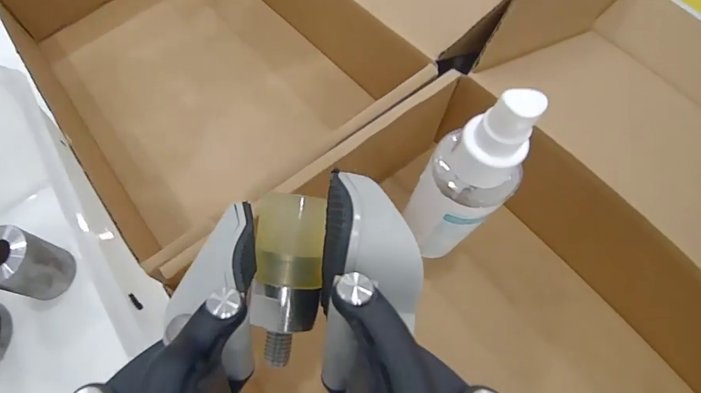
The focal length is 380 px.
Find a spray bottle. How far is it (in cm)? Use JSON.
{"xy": [472, 183], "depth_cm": 15.8}
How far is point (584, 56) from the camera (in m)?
0.28
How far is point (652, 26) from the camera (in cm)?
29.9
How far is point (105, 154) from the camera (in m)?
0.30
